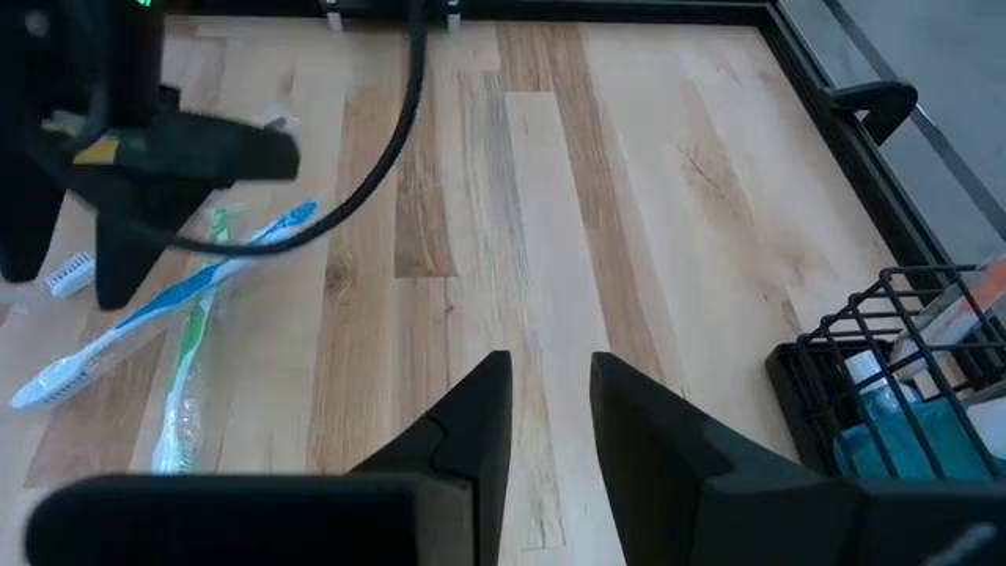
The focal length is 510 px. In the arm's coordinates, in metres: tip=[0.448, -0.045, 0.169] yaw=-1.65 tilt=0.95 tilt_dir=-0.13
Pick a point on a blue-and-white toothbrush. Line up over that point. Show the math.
Blue-and-white toothbrush: pixel (71, 371)
Going straight down, the gripper lands at: (497, 519)
Gap right in the image ≈ -0.222 m
Gap up in the image ≈ 0.062 m
Image right, in the arm's axes = (cos(yaw), sin(yaw)) = (cos(-1.65), sin(-1.65)) = (-0.079, -0.997)
Image up, in the arm's axes = (-sin(yaw), cos(yaw)) = (0.997, -0.079)
Move = gap right × image right + gap up × image up = -0.222 × (-0.079, -0.997) + 0.062 × (0.997, -0.079) = (0.079, 0.216) m
New position = tip + move = (0.448, -0.045) + (0.079, 0.216) = (0.527, 0.171) m
Length of the move = √(0.079² + 0.216²) = 0.230 m
Already lined up (within 0.02 m)? 0.230 ≥ 0.02, so no
